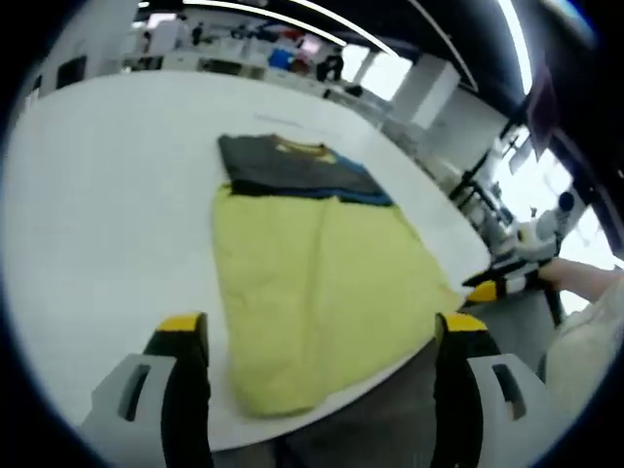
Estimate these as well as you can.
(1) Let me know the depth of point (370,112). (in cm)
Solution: Around 214.6 centimeters
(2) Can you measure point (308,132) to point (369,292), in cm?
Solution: Around 45.1 centimeters
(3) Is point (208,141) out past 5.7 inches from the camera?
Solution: Yes
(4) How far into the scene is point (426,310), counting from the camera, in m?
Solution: Around 0.246 meters
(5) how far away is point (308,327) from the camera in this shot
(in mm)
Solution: Around 168 millimeters
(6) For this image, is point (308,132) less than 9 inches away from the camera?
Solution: No
